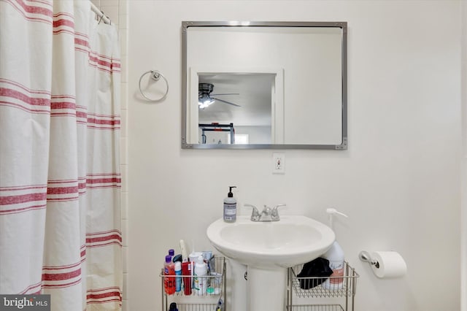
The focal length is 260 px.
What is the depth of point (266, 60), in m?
1.372
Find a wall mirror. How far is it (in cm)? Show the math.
Pixel: (263, 85)
Opposite edges: (183, 85), (345, 85)
Apparent size = 345 − 183 = 162 px
True size ≈ 83.9 cm
Depth = focal length × true size ÷ apparent size = 260 × 83.9 ÷ 162 = 134.7 cm
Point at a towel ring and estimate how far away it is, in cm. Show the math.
Pixel: (155, 78)
Opposite edges: (152, 70), (156, 101)
Apparent size = √((156 − 152)² + (101 − 70)²) = 31 px
True size ≈ 16.1 cm
Depth = focal length × true size ÷ apparent size = 260 × 16.1 ÷ 31 = 135.0 cm
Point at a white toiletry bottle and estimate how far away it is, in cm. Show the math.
Pixel: (334, 259)
Opposite edges: (334, 209), (335, 290)
Apparent size = √((335 − 334)² + (290 − 209)²) = 81 px
True size ≈ 36.2 cm
Depth = focal length × true size ÷ apparent size = 260 × 36.2 ÷ 81 = 116.2 cm
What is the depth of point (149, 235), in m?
1.381
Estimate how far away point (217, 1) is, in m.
1.376
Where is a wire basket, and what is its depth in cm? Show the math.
Pixel: (322, 290)
Opposite edges: (292, 285), (356, 283)
Apparent size = √((356 − 292)² + (285 − 283)²) = 64 px
True size ≈ 30.5 cm
Depth = focal length × true size ÷ apparent size = 260 × 30.5 ÷ 64 = 123.9 cm
